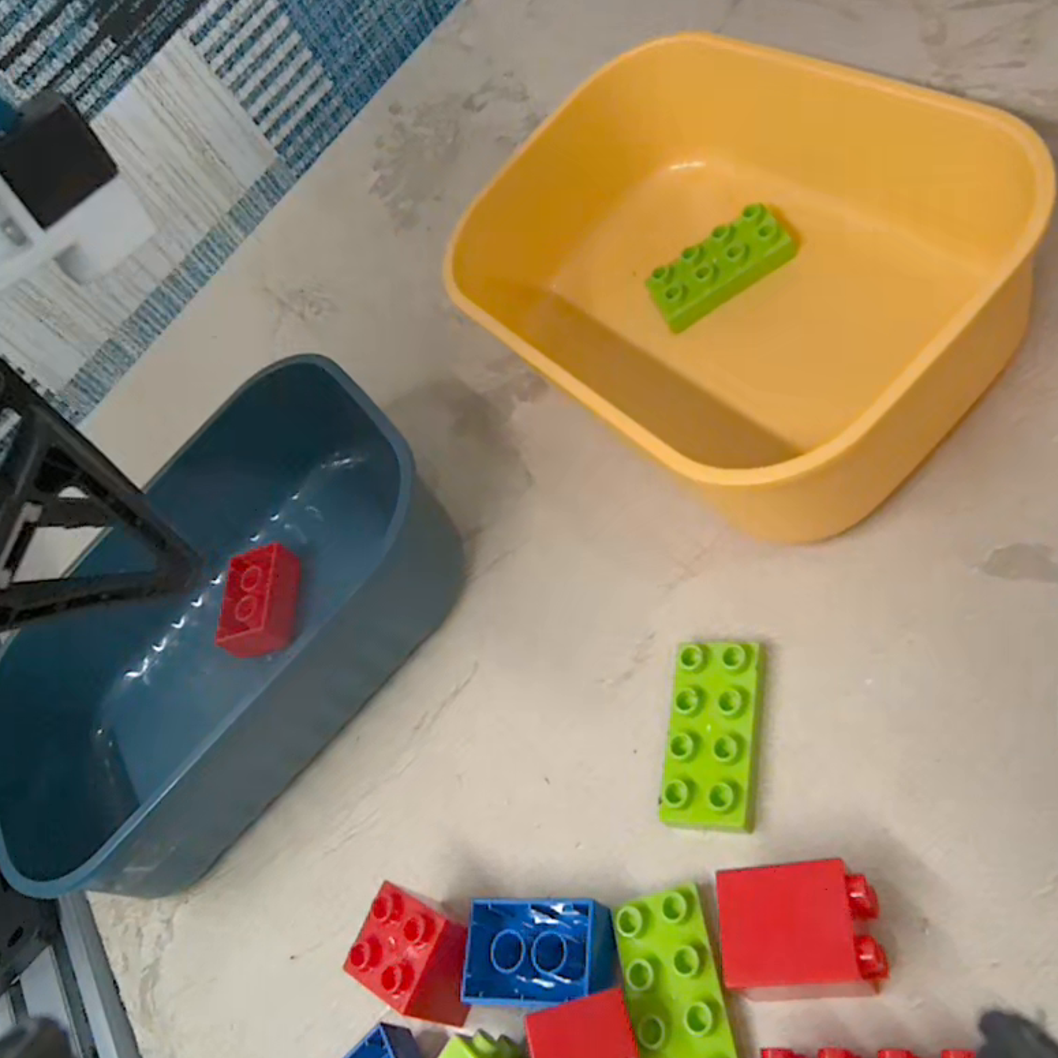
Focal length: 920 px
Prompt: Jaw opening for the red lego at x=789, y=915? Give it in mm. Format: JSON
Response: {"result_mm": 41}

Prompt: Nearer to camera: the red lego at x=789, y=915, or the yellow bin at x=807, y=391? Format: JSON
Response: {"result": "red lego"}

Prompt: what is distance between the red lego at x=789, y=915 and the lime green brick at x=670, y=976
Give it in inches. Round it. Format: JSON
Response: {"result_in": 2}

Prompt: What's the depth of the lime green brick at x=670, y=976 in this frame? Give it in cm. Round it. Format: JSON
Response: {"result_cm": 30}

